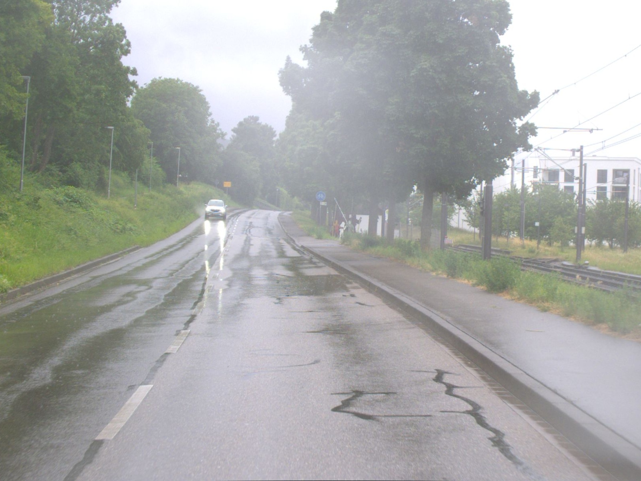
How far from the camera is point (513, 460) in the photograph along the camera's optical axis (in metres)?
8.91

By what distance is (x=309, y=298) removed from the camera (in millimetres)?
25990

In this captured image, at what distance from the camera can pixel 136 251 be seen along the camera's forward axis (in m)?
48.6

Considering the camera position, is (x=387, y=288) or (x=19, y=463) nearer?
(x=19, y=463)

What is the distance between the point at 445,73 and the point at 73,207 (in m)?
17.5

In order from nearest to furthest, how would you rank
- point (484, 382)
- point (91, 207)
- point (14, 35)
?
point (484, 382)
point (14, 35)
point (91, 207)

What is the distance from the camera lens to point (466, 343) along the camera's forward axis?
16.3 meters

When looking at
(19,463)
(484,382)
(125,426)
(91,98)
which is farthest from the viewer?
(91,98)

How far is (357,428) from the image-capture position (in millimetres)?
10035

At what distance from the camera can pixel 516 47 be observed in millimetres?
44205

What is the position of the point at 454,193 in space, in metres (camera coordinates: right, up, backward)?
(4.27, 1.48, -43.83)

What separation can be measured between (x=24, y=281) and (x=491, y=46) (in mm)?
21632

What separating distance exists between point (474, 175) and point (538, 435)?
3377 cm

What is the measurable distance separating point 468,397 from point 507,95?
103ft

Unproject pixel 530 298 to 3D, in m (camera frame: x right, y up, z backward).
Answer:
(3.52, -0.96, -23.00)

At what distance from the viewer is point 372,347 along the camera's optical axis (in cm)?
1650

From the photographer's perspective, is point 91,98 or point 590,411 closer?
point 590,411

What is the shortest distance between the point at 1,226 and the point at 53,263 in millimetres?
1783

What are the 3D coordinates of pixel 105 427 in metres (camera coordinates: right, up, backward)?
(-1.56, -1.34, -9.95)

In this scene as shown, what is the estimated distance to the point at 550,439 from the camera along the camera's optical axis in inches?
375

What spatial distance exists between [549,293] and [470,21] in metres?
24.5

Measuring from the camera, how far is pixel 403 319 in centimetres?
2062

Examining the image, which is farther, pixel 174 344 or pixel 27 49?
pixel 27 49
